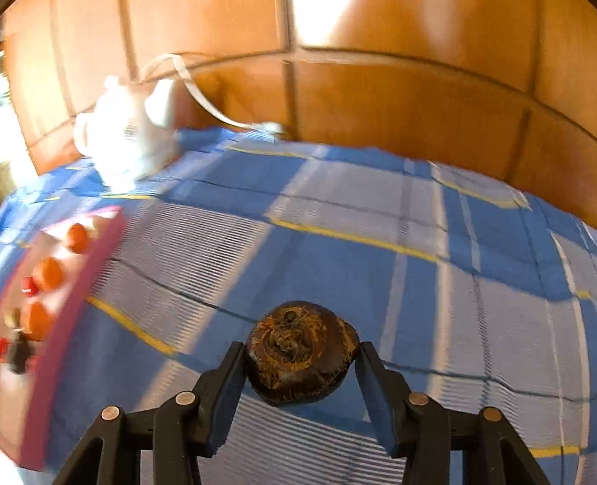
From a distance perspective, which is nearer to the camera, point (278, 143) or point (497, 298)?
point (497, 298)

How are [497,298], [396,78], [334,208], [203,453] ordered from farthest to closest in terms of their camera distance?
[396,78]
[334,208]
[497,298]
[203,453]

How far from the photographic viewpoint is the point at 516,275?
197 mm

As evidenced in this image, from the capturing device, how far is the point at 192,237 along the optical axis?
9.95 inches

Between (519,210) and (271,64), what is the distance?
1.439ft

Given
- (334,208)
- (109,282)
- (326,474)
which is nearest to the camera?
(326,474)

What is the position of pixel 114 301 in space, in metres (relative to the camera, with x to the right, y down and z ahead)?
(-0.161, 0.046, 0.185)

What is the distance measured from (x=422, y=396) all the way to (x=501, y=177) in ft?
1.471

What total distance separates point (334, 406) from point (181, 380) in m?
0.101

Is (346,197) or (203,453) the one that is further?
(346,197)

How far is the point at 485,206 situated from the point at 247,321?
31.6 centimetres

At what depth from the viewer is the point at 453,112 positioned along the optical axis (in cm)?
32.2

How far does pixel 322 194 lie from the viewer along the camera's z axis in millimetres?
297

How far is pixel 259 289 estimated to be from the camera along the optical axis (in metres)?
0.203

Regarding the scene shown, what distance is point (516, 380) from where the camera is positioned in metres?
0.124

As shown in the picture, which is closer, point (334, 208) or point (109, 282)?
point (109, 282)

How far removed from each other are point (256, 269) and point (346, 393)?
0.404 feet

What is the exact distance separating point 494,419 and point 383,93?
0.420 metres

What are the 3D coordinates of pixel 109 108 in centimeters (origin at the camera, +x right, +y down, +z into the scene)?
(-29.0, -22.1, 29.4)

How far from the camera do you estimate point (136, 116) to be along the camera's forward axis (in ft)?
1.025

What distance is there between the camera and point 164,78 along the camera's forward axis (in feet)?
1.406

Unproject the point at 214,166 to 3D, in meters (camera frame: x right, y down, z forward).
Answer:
(-0.123, -0.115, 0.366)

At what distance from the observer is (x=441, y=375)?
13.9cm
